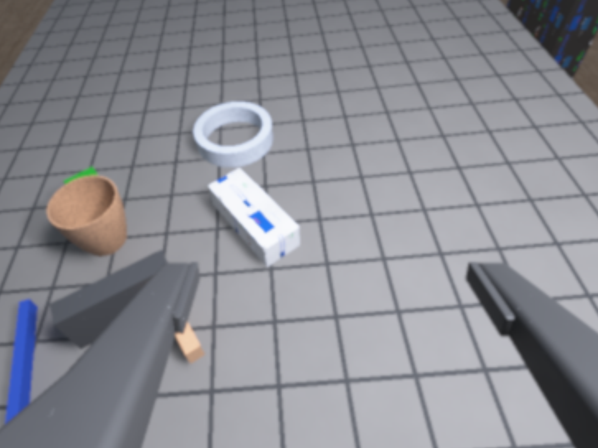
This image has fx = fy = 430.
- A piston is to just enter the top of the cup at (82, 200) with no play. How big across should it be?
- 6.3 cm
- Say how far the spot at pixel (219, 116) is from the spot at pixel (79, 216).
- 21.5 cm
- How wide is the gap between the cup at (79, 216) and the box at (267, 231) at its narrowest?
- 8.9 cm
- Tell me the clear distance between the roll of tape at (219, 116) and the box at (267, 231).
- 3.5 cm
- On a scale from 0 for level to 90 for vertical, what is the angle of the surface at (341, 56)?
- 0°
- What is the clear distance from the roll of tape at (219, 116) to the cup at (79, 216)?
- 11.9 cm
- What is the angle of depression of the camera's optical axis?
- 53°
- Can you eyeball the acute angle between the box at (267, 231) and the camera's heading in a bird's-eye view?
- 37°
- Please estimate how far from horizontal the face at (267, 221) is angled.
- 0°
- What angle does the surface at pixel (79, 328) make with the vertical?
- 0°
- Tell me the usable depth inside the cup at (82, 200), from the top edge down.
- 6.3 cm
